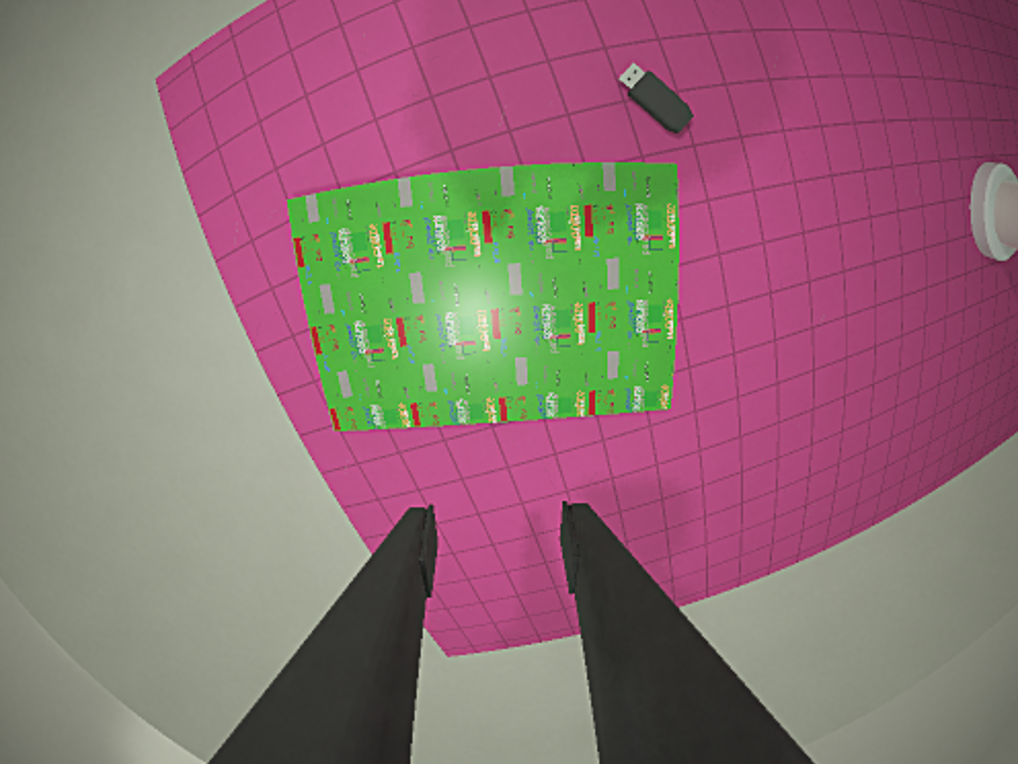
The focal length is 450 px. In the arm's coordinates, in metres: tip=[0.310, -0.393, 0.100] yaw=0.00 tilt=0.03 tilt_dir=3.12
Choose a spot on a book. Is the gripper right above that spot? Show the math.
Book: at (493, 294)
Going straight down, the gripper lands at: (501, 321)
Error right in the image ≈ -0.004 m
Error up in the image ≈ 0.016 m
Image right, in the arm's axes = (cos(yaw), sin(yaw)) = (cos(0.00), sin(0.00)) = (1.000, 0.000)
Image up, in the arm's axes = (-sin(yaw), cos(yaw)) = (0.000, 1.000)
Move = error right × image right + error up × image up = -0.004 × (1.000, 0.000) + 0.016 × (0.000, 1.000) = (-0.004, 0.016) m
Goal = tip + move = (0.310, -0.393) + (-0.004, 0.016) = (0.306, -0.377) m
Length of the move = √((-0.004)² + 0.016²) = 0.016 m
Lined up (within 0.02 m)? 0.016 < 0.02, so yes
